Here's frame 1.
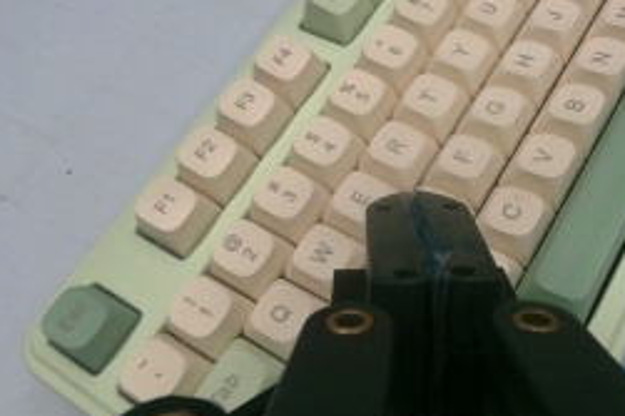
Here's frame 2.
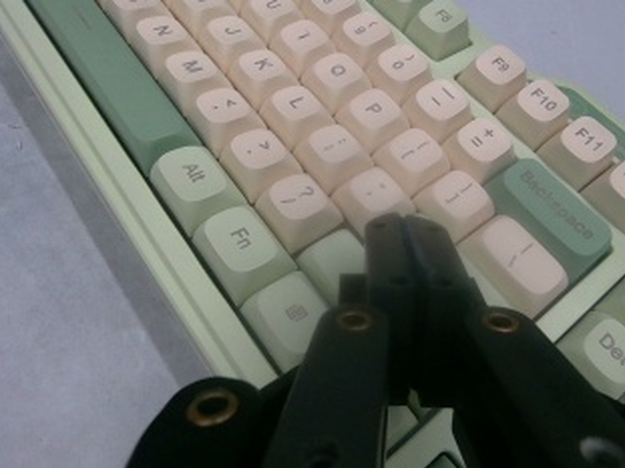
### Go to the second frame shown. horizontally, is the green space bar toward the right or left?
left

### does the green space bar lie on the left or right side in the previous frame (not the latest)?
right

